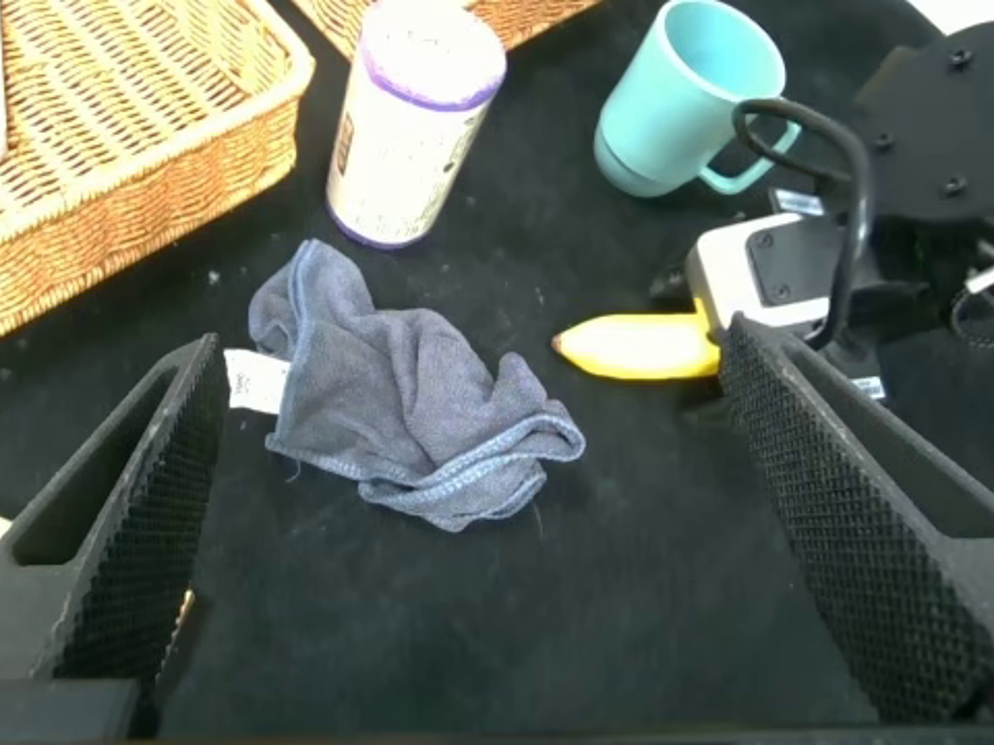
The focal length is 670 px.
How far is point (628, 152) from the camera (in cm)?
40.0
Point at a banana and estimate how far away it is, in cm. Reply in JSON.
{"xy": [640, 348], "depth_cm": 35.2}
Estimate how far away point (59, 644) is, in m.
0.067
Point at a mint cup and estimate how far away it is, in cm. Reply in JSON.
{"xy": [680, 94], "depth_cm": 35.5}
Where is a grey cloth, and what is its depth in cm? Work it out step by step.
Pixel: (402, 404)
Edge pixels: (250, 319), (542, 487)
Size in pixels = √((542 − 250)² + (487 − 319)²) = 337 px
Real size ≈ 15.6 cm
Distance from the camera = focal length × real size ÷ size in pixels = 670 × 15.6 ÷ 337 = 31.0 cm
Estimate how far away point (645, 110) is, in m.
0.377
